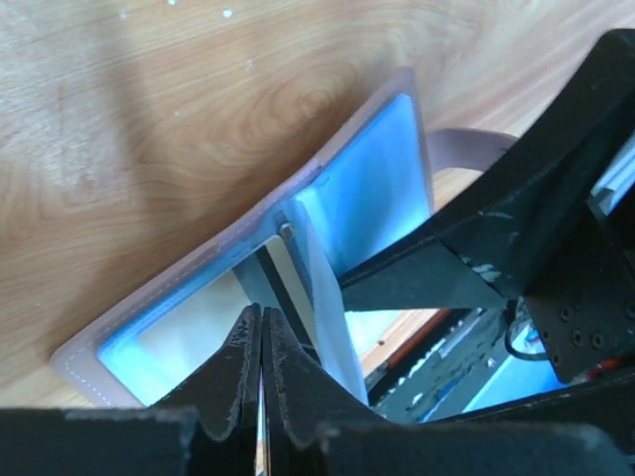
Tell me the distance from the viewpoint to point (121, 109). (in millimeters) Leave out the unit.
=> 125
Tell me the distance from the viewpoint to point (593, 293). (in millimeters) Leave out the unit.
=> 164
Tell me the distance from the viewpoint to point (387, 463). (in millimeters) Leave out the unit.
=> 32
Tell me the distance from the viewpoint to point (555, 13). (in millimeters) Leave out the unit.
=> 298
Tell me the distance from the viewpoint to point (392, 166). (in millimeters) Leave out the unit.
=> 194
